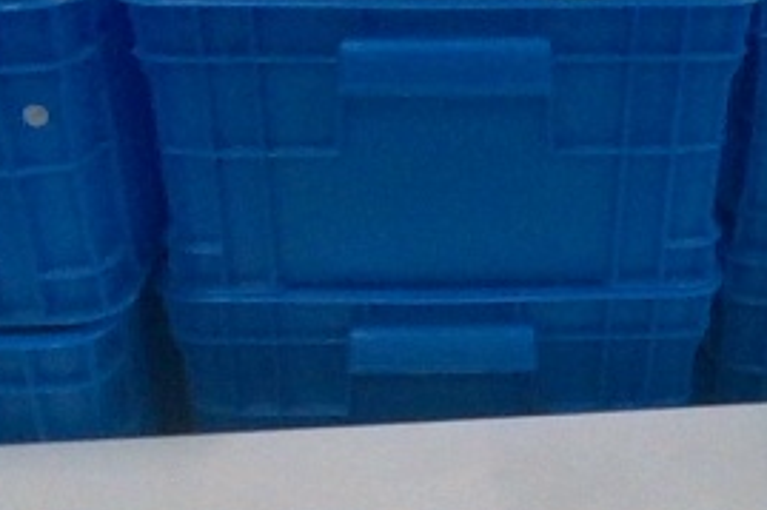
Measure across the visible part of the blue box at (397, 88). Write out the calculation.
True size ≈ 29.2 cm
Endpoints: (151, 93), (730, 82)
Size in pixels = √((730 − 151)² + (93 − 82)²) = 579 px
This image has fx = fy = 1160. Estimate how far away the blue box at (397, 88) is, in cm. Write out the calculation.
Depth = focal length × true size ÷ size in pixels = 1160 × 29.2 ÷ 579 = 58.5 cm
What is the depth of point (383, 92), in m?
0.562
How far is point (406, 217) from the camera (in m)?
0.613
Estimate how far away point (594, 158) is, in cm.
60.2
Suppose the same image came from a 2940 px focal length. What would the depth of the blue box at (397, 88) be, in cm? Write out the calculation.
Depth = focal length × true size ÷ size in pixels = 2940 × 29.2 ÷ 579 = 148.3 cm
